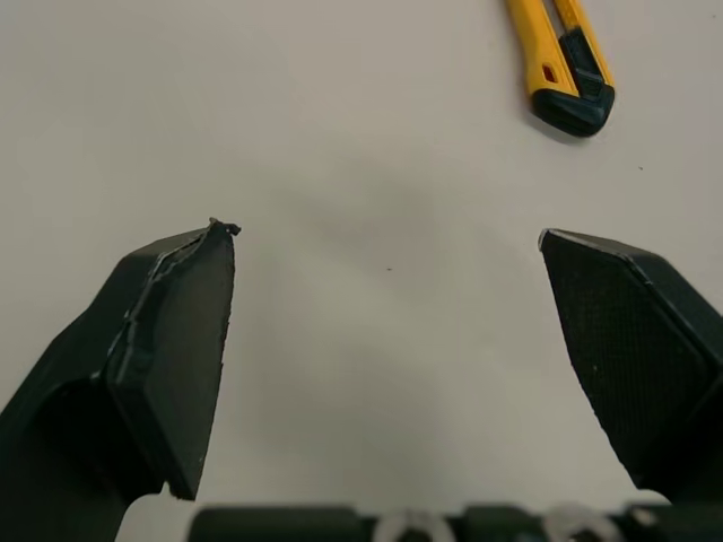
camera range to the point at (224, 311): 8.9 centimetres
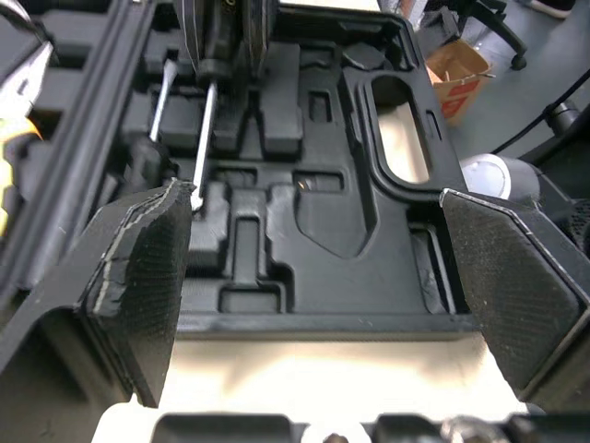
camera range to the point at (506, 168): 33.9 centimetres
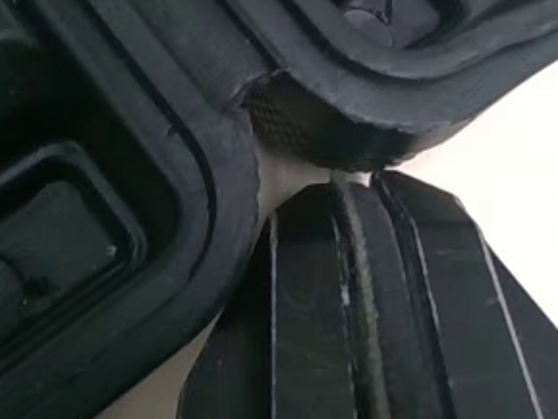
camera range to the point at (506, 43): 8.5 centimetres
